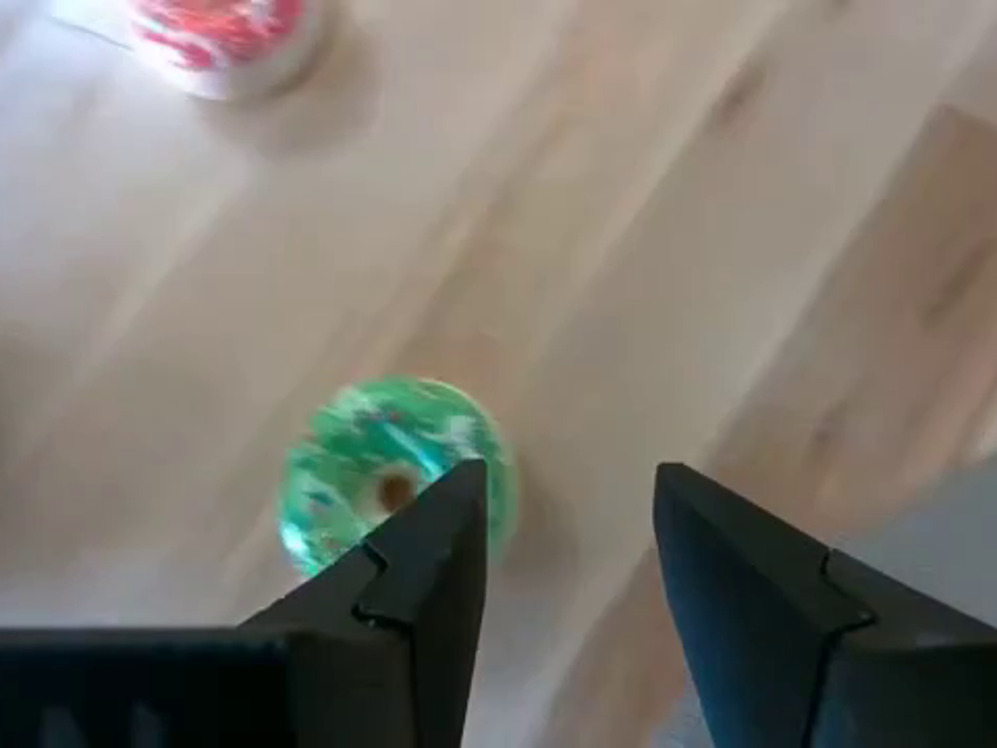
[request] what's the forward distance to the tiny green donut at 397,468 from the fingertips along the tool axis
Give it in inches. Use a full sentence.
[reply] The forward offset of the tiny green donut at 397,468 from the gripper's fingertips along the tool axis is 1.2 in.
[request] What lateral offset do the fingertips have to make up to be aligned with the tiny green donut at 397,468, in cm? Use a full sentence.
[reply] The side-to-side move that centers the gripper on the tiny green donut at 397,468 is 3.6 cm to the left.
